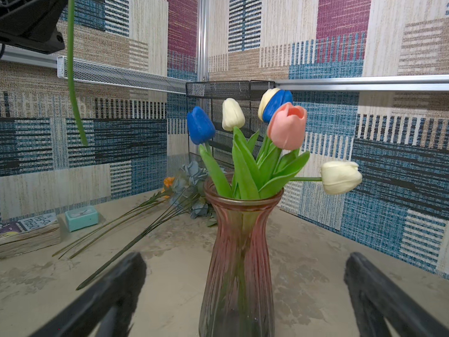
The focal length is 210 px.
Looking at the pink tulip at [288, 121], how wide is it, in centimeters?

The pink tulip at [288, 121] is roughly 3.1 cm across.

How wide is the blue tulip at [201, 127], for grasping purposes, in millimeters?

The real width of the blue tulip at [201, 127] is roughly 31 mm.

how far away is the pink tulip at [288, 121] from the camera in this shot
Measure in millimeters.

From the lens, the pink tulip at [288, 121] is about 177 mm away.

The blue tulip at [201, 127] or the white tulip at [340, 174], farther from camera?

Of the blue tulip at [201, 127] and the white tulip at [340, 174], the one farther from the camera is the blue tulip.

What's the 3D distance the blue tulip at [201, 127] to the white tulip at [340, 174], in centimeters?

The distance of the blue tulip at [201, 127] from the white tulip at [340, 174] is about 17.0 cm.

